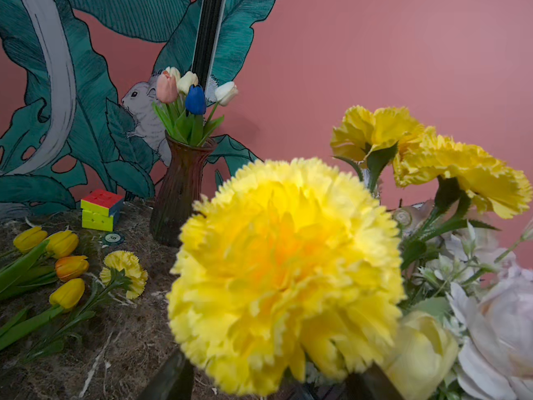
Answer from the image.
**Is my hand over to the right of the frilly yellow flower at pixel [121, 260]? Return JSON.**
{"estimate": true}

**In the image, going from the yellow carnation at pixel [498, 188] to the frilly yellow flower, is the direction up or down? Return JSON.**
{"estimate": "down"}

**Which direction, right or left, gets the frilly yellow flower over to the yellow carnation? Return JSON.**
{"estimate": "right"}

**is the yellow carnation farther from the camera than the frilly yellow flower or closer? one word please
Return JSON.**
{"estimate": "closer"}

